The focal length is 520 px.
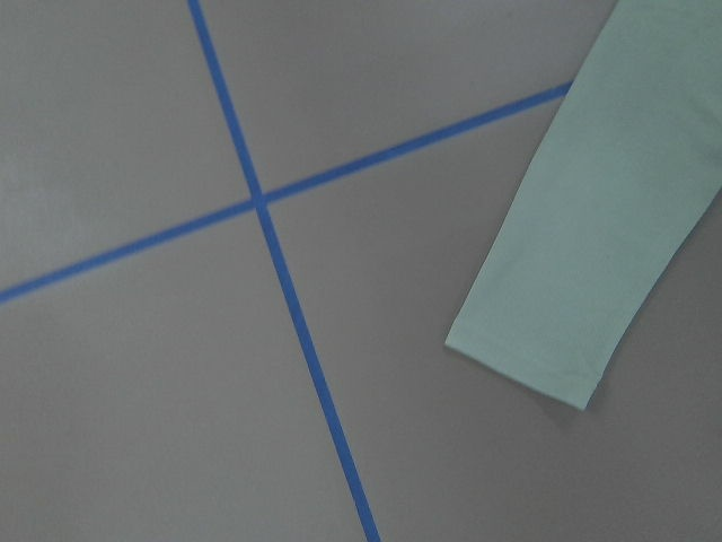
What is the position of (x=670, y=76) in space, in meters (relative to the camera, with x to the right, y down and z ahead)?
(0.264, -0.169, 0.446)

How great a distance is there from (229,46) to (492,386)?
0.367 meters

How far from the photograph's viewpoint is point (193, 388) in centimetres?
42.6

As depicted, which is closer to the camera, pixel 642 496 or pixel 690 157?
pixel 642 496

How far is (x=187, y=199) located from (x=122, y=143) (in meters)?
0.078

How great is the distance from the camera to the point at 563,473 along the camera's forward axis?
407mm

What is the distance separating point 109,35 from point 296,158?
20.6 cm

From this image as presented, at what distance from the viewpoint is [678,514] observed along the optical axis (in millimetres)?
400

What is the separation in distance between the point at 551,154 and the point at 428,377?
213mm

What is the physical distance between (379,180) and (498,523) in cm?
28.9

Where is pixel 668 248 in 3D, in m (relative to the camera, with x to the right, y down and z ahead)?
(0.250, -0.020, 0.427)

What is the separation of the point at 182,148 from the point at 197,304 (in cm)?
13.6

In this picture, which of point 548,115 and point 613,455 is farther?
point 548,115

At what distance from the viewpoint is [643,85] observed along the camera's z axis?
445 millimetres

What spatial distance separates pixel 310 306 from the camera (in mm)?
432

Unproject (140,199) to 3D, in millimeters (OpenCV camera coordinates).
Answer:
(-189, -64, 449)

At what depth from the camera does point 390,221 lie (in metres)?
0.439

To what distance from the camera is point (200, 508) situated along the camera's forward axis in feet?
1.358

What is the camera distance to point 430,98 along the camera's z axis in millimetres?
451

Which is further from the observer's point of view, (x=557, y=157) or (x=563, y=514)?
(x=557, y=157)

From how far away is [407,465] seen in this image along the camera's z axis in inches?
16.23
